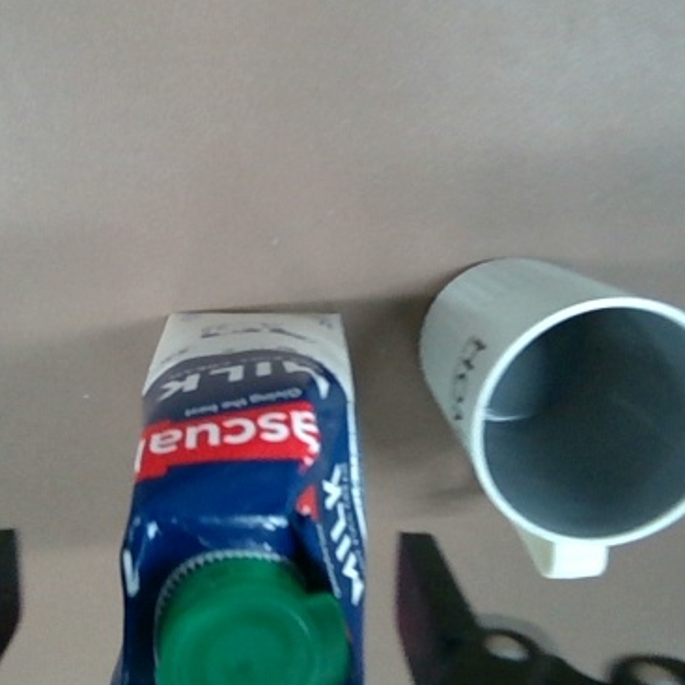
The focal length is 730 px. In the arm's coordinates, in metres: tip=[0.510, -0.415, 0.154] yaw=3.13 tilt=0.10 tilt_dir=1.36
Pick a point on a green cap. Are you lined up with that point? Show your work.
Green cap: at (251, 659)
Where the gripper would land: (206, 582)
Error right in the picture: about 0.011 m
Error up in the picture: about 0.008 m (measured in the arm's xy plane; from this camera angle, the point appears below the landing spot)
Picture right, in the arm's axes = (cos(yaw), sin(yaw)) = (cos(3.13), sin(3.13)) = (-1.000, 0.012)
Picture up, in the arm's axes = (-sin(yaw), cos(yaw)) = (-0.012, -1.000)
Move = error right * picture right + error up * picture up = 0.011 * (-1.000, 0.012) + 0.008 * (-0.012, -1.000) = (-0.011, -0.008) m
Target = tip + move = (0.510, -0.415) + (-0.011, -0.008) = (0.499, -0.423) m
Distance to move = sqrt((-0.011)^2 + (-0.008)^2) = 0.014 m
Lined up (within 0.02 m)? 0.014 < 0.02, so yes
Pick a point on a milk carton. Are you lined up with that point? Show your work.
Milk carton: at (241, 551)
Where the gripper would land: (206, 582)
Error right in the picture: about 0.010 m
Error up in the picture: about 0.023 m
Picture right, in the arm's axes = (cos(yaw), sin(yaw)) = (cos(3.13), sin(3.13)) = (-1.000, 0.012)
Picture up, in the arm's axes = (-sin(yaw), cos(yaw)) = (-0.012, -1.000)
Move = error right * picture right + error up * picture up = 0.010 * (-1.000, 0.012) + 0.023 * (-0.012, -1.000) = (-0.010, -0.023) m
Target = tip + move = (0.510, -0.415) + (-0.010, -0.023) = (0.500, -0.438) m
Distance to move = sqrt((-0.010)^2 + (-0.023)^2) = 0.025 m
Lined up (within 0.02 m)? 0.025 >= 0.02, so no
